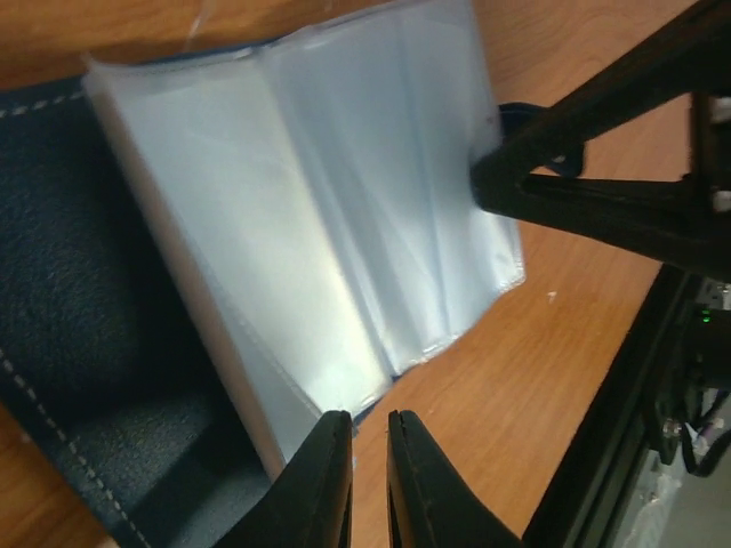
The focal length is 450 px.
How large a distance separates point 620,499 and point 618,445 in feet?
0.11

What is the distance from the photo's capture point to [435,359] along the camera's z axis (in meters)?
0.16

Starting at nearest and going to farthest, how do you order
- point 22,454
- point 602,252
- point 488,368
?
point 22,454, point 488,368, point 602,252

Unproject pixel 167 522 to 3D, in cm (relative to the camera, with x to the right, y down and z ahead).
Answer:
(-4.3, 5.5, 9.8)

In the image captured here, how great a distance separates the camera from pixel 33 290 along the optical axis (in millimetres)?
80

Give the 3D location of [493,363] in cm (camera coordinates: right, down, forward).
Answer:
(5.5, 3.7, 18.5)

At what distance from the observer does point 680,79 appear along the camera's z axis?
9.5 cm

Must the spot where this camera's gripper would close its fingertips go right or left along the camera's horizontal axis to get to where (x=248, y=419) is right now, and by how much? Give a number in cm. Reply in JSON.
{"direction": "left", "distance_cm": 2.9}

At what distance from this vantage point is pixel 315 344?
4.58 inches

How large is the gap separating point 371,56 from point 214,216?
65 millimetres

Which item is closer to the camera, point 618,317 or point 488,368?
point 488,368

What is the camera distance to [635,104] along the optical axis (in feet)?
0.34

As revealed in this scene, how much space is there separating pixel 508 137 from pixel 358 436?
101 millimetres

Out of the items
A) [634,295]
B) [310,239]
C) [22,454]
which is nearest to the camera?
[22,454]

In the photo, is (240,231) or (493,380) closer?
(240,231)

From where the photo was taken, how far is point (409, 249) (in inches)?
5.33

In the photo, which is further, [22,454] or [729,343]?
[729,343]

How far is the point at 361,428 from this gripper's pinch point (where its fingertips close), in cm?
4.3

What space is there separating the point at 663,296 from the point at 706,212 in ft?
0.83

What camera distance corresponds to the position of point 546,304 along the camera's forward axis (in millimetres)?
215

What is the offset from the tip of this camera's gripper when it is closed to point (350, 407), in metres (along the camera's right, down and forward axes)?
(-0.005, 0.002, 0.030)

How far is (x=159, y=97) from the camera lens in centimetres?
9.2

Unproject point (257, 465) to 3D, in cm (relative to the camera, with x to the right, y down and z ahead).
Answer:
(-2.7, 4.8, 11.3)

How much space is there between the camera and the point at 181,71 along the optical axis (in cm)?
9.6

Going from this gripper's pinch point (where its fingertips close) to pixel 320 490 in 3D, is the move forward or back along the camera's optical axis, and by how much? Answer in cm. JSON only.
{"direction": "back", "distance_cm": 3.1}

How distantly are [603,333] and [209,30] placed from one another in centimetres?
25.5

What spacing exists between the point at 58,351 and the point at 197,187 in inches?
1.64
